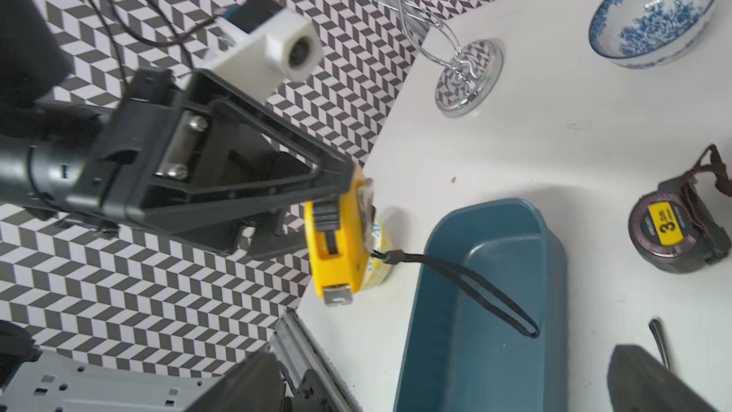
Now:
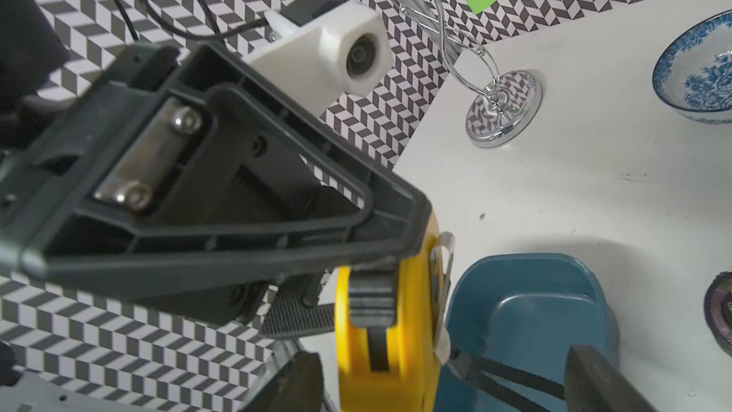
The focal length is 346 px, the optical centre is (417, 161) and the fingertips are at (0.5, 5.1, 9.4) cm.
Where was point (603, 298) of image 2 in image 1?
[548, 230]
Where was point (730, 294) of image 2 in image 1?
[647, 211]
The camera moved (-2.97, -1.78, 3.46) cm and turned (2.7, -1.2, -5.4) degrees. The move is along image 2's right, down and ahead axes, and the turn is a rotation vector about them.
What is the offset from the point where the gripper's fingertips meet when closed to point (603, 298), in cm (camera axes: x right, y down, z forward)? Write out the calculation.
Same point in image 1: (548, 230)
Lens distortion: small
Corrected for the turn = (548, 230) rotated by (-2.7, 1.2, 5.4) degrees = (550, 260)
Parallax in x = 550 - 603 = -53 px
Pixels from centre = 550 - 417 = 133 px
Depth = (focal length * move right - pixels from centre * move ahead) / parallax = (346 * (-2.97) - 133 * 3.46) / (-53) = (-1027.62 - 460.18) / (-53) = -1487.8 / (-53) = 28.1 cm
Right of the camera ≈ 15.0 cm
Down from the camera ≈ 10.3 cm
From the fingertips = (right, down, depth) - fingertips = (15.0, 10.3, 28.1) - (0.5, 5.1, 9.4) = (14.5, 5.2, 18.7) cm
Between the fingers? no
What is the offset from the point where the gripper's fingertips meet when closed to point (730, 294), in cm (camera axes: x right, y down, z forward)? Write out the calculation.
Same point in image 1: (647, 211)
Lens distortion: small
Corrected for the turn = (647, 211) rotated by (-2.7, 1.2, 5.4) degrees = (653, 251)
Parallax in x = 653 - 730 = -77 px
Pixels from centre = 653 - 417 = 236 px
Depth = (focal length * move right - pixels from centre * move ahead) / parallax = (346 * (-2.97) - 236 * 3.46) / (-77) = (-1027.62 - 816.56) / (-77) = -1844.18 / (-77) = 24.0 cm
Right of the camera ≈ 21.7 cm
Down from the camera ≈ 8.6 cm
From the fingertips = (right, down, depth) - fingertips = (21.7, 8.6, 24.0) - (0.5, 5.1, 9.4) = (21.2, 3.5, 14.6) cm
Between the fingers? no
